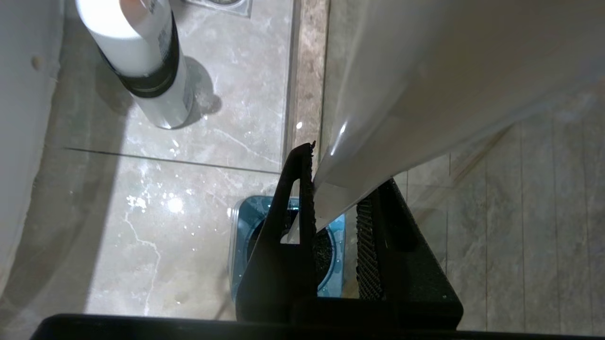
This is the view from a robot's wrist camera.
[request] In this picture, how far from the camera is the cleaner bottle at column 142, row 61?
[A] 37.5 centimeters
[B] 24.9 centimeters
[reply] [B]
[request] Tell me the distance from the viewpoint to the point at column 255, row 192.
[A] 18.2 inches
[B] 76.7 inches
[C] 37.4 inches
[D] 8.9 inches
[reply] [A]
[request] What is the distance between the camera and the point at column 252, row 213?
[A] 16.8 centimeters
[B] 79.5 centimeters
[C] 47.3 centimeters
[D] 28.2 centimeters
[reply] [D]
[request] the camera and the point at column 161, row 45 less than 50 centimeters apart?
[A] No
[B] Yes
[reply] [B]
